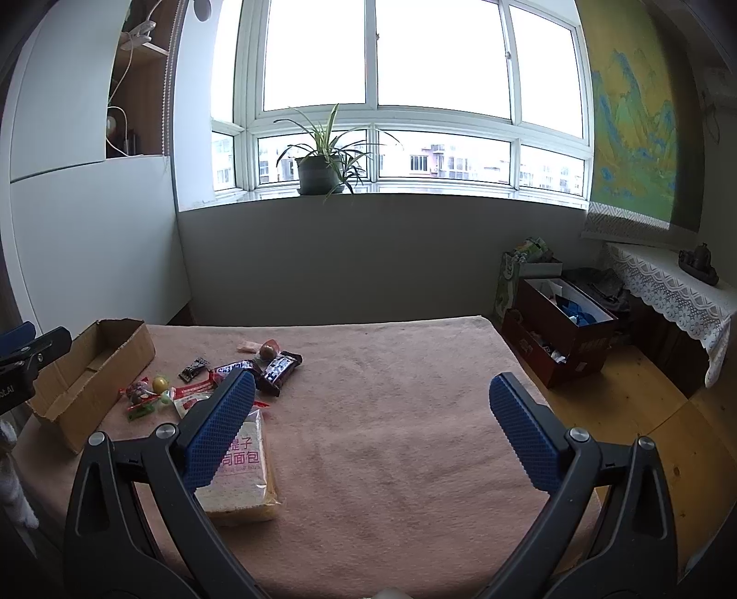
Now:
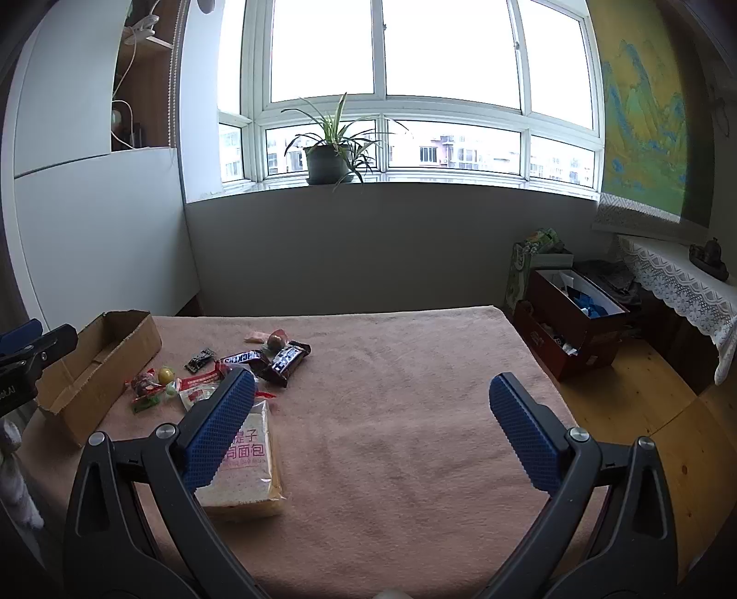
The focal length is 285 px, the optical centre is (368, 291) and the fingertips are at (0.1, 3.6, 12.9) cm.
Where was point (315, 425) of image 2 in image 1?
[307, 432]
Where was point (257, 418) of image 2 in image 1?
[252, 426]
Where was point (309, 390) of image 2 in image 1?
[301, 398]
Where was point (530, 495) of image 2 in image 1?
[518, 498]
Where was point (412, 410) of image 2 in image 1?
[402, 418]
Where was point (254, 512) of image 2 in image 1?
[250, 516]
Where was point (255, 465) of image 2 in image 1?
[250, 472]
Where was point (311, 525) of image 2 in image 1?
[305, 529]
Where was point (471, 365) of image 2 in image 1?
[459, 374]
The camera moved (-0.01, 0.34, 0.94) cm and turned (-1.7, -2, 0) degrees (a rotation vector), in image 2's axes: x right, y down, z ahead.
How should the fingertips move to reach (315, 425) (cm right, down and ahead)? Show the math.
Same point in image 1: (307, 432)
Lens distortion: too large to triangulate
Depth ≈ 27.1 cm
Right of the camera ≈ -5.6 cm
Down from the camera ≈ 14.0 cm
From the fingertips = (right, down, depth) - fingertips = (-5.6, 14.0, 27.1) - (0.1, 3.6, 12.9) = (-5.7, 10.4, 14.2) cm
Would closing now pinch that exact spot? no
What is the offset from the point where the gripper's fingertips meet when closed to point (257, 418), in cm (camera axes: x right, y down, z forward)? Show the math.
Same point in image 1: (252, 426)
Lens distortion: too large to triangulate
Depth ≈ 23.5 cm
Right of the camera ≈ -10.5 cm
Down from the camera ≈ 12.1 cm
From the fingertips = (right, down, depth) - fingertips = (-10.5, 12.1, 23.5) - (0.1, 3.6, 12.9) = (-10.6, 8.5, 10.6) cm
Would closing now pinch that exact spot? no
